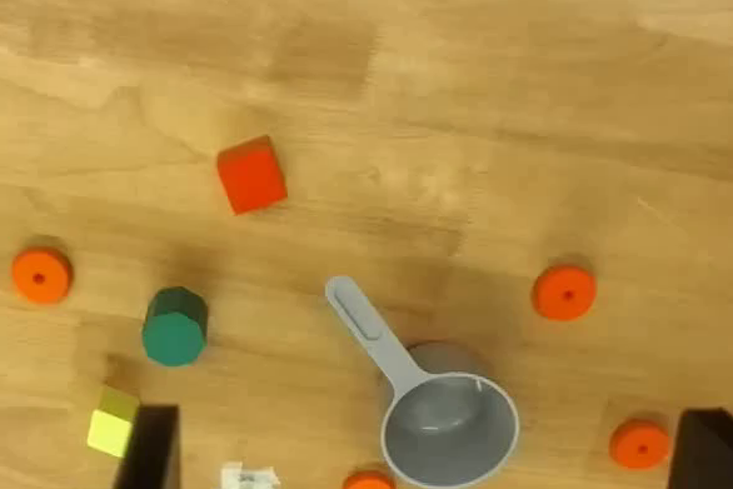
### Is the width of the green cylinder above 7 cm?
no

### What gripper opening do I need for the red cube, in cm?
3.6 cm

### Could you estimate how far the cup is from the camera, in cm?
61.9 cm

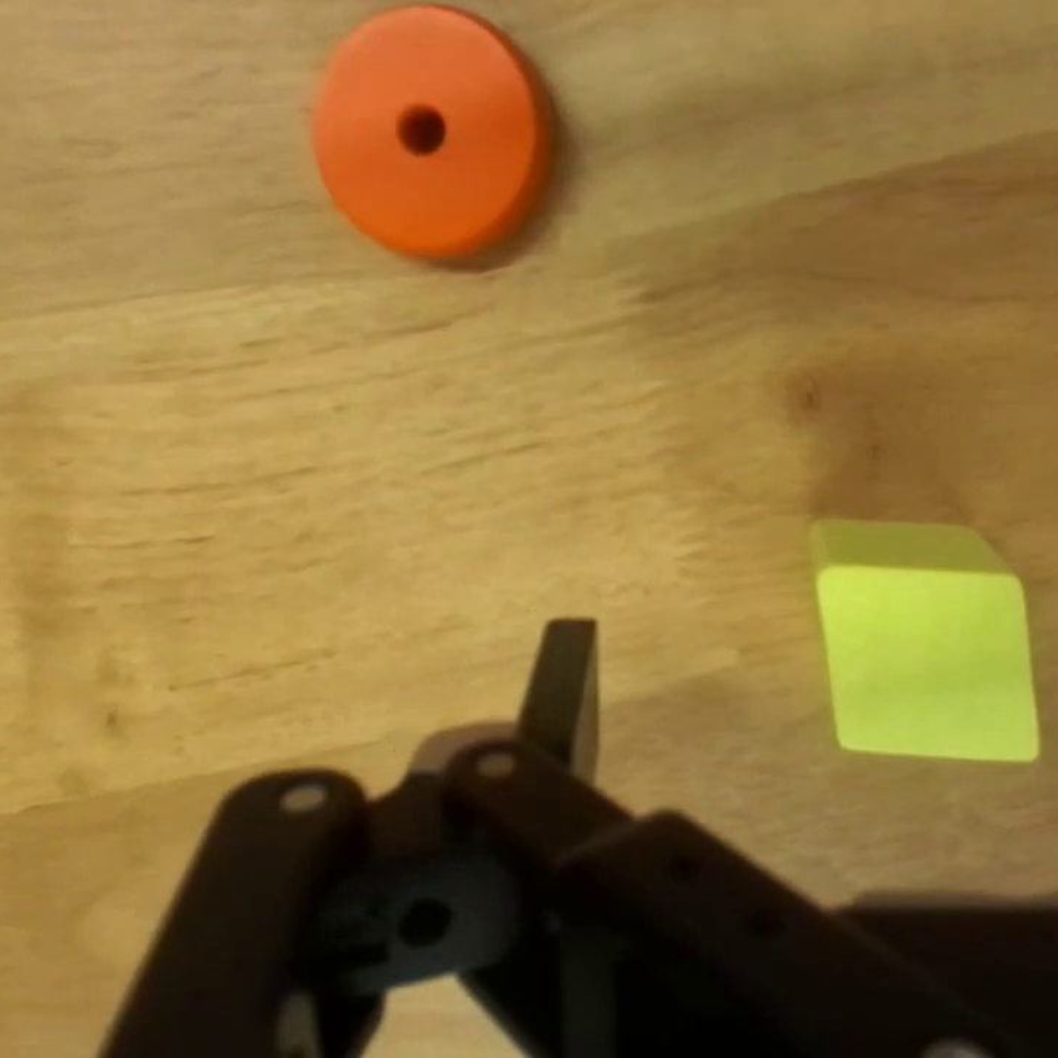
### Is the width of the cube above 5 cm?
no

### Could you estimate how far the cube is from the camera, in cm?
15.2 cm

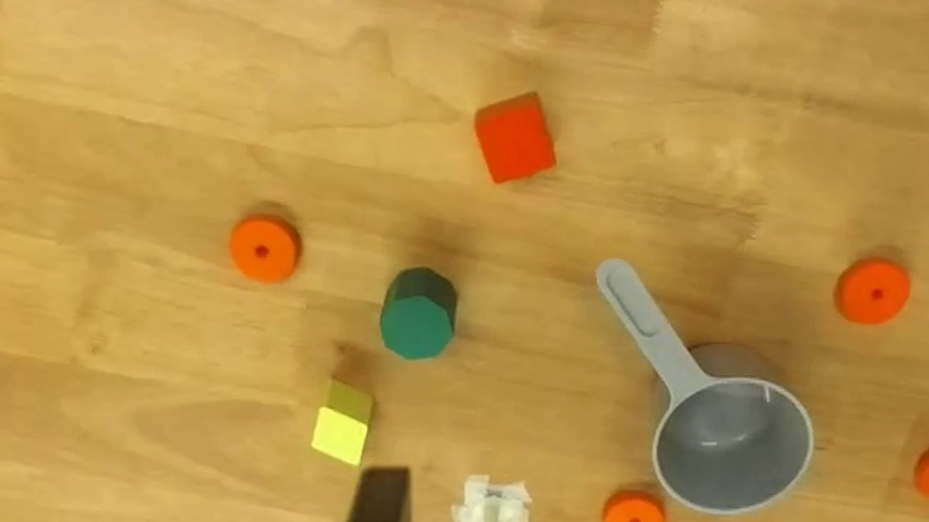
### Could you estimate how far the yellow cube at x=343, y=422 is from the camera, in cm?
57.6 cm

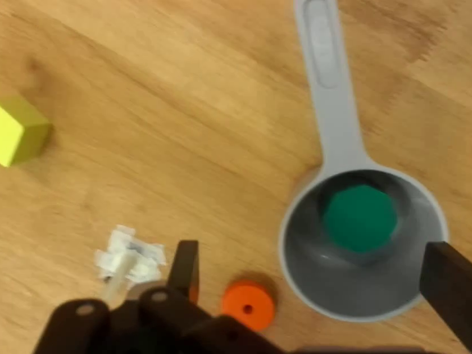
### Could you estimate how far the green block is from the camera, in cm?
23.5 cm

